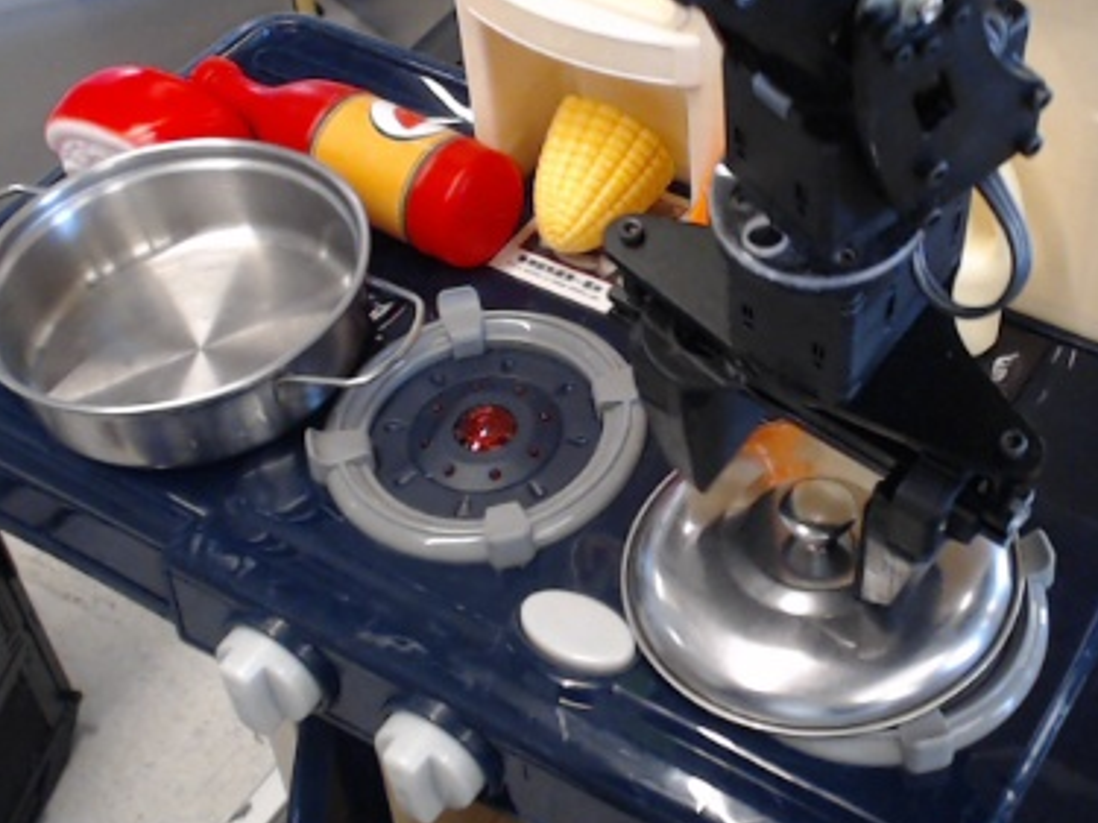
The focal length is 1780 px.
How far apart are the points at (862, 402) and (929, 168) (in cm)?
6.8
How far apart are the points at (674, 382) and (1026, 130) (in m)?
0.102
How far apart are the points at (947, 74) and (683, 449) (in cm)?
14.3
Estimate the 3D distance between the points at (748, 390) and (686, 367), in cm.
1.4
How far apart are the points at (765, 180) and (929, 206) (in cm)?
2.9
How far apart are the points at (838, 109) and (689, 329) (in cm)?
10.0
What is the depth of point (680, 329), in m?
0.373
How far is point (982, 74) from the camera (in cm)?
28.4
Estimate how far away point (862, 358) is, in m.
0.337
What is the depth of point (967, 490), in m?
0.355
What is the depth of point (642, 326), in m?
0.374
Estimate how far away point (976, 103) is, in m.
0.288
